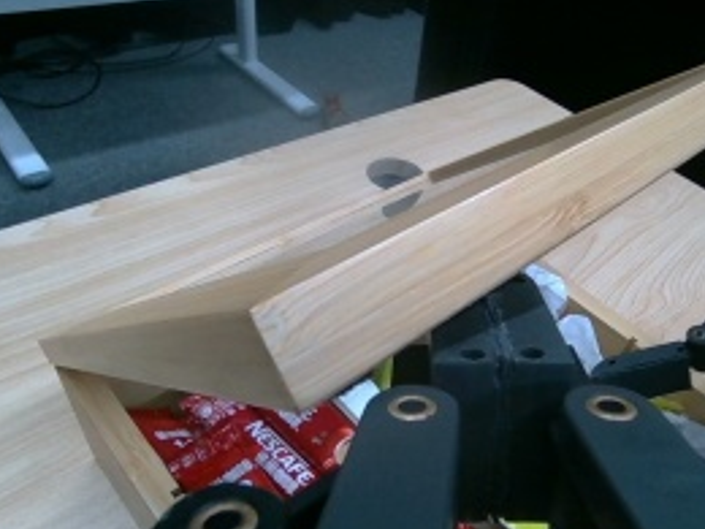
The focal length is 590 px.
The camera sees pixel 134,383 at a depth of 26.4 cm.
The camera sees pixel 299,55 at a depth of 220.9 cm.
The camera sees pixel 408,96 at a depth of 205.5 cm.
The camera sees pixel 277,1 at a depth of 228.7 cm.
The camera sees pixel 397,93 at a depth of 206.2 cm.
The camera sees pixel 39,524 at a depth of 27.6 cm.
